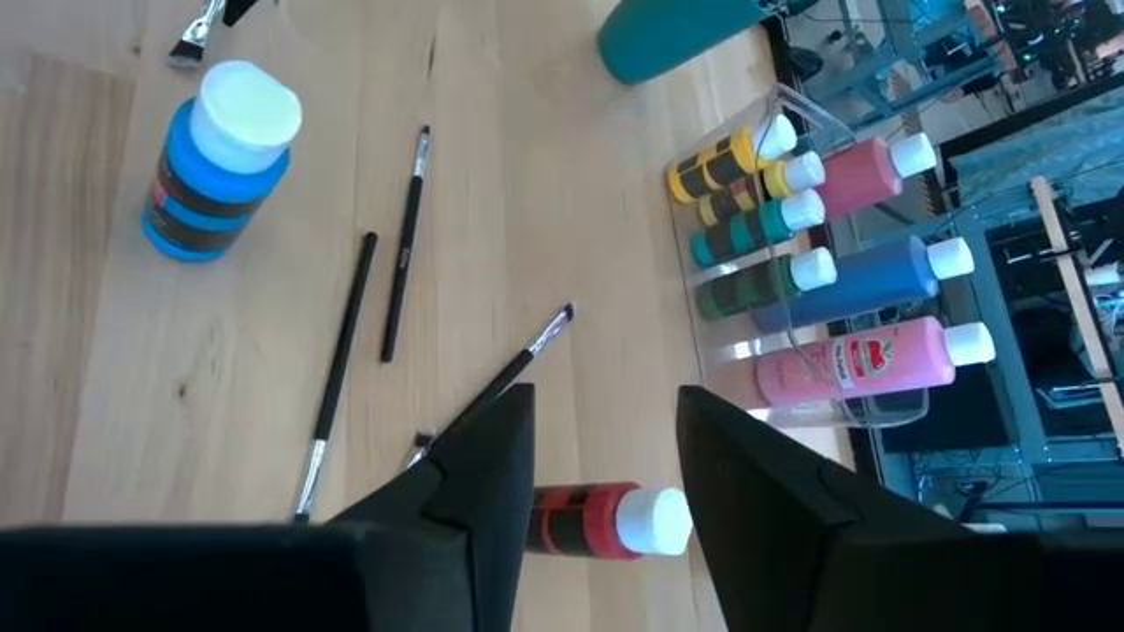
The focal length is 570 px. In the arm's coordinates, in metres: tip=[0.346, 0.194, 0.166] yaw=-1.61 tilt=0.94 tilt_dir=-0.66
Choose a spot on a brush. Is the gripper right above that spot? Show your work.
Brush: pixel (185, 58)
Spot straight below the gripper: (318, 473)
Offset right in the image: about -0.084 m
Offset up in the image: about 0.170 m
Image right, in the arm's axes = (cos(yaw), sin(yaw)) = (cos(-1.61), sin(-1.61)) = (-0.039, -0.999)
Image up, in the arm's axes = (-sin(yaw), cos(yaw)) = (0.999, -0.039)
Move = offset right * image right + offset up * image up = -0.084 * (-0.039, -0.999) + 0.170 * (0.999, -0.039) = (0.173, 0.077) m
Goal = tip + move = (0.346, 0.194) + (0.173, 0.077) = (0.519, 0.271) m
Distance to move = sqrt(0.173^2 + 0.077^2) = 0.189 m
Lined up (within 0.02 m)? 0.189 >= 0.02, so no
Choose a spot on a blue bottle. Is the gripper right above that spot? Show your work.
Blue bottle: pixel (891, 274)
Spot straight below the gripper: (318, 473)
Offset right in the image: about 0.364 m
Offset up in the image: about 0.157 m
Image right, in the arm's axes = (cos(yaw), sin(yaw)) = (cos(-1.61), sin(-1.61)) = (-0.039, -0.999)
Image up, in the arm's axes = (-sin(yaw), cos(yaw)) = (0.999, -0.039)
Move = offset right * image right + offset up * image up = 0.364 * (-0.039, -0.999) + 0.157 * (0.999, -0.039) = (0.143, -0.370) m
Goal = tip + move = (0.346, 0.194) + (0.143, -0.370) = (0.489, -0.176) m
Distance to move = sqrt(0.143^2 + (-0.370)^2) = 0.397 m
Lined up (within 0.02 m)? 0.397 >= 0.02, so no
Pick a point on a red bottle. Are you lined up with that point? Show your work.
Red bottle: pixel (868, 169)
Spot straight below the gripper: (318, 473)
Offset right in the image: about 0.335 m
Offset up in the image: about 0.233 m
Image right, in the arm's axes = (cos(yaw), sin(yaw)) = (cos(-1.61), sin(-1.61)) = (-0.039, -0.999)
Image up, in the arm's axes = (-sin(yaw), cos(yaw)) = (0.999, -0.039)
Move = offset right * image right + offset up * image up = 0.335 * (-0.039, -0.999) + 0.233 * (0.999, -0.039) = (0.220, -0.344) m
Goal = tip + move = (0.346, 0.194) + (0.220, -0.344) = (0.566, -0.150) m
Distance to move = sqrt(0.220^2 + (-0.344)^2) = 0.408 m
Lined up (within 0.02 m)? 0.408 >= 0.02, so no
